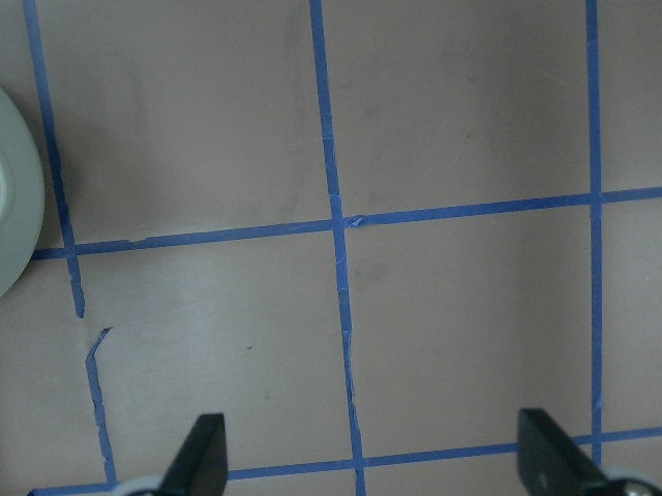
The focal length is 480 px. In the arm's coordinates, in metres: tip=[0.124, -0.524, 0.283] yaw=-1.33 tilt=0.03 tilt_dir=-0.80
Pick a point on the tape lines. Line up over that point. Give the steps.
Tape lines: at (344, 311)
Spot straight below the gripper: (342, 285)
Offset right in the picture: about 0.001 m
Offset up in the picture: about -0.025 m
Picture right, in the arm's axes = (cos(yaw), sin(yaw)) = (cos(-1.33), sin(-1.33)) = (0.238, -0.971)
Picture up, in the arm's axes = (-sin(yaw), cos(yaw)) = (0.971, 0.238)
Move = offset right * picture right + offset up * picture up = 0.001 * (0.238, -0.971) + (-0.025) * (0.971, 0.238) = (-0.024, -0.007) m
New position = tip + move = (0.124, -0.524) + (-0.024, -0.007) = (0.100, -0.531) m
Length of the move = sqrt((-0.024)^2 + (-0.007)^2) = 0.025 m
Lined up to begin with (within 0.02 m)? 0.025 >= 0.02, so no
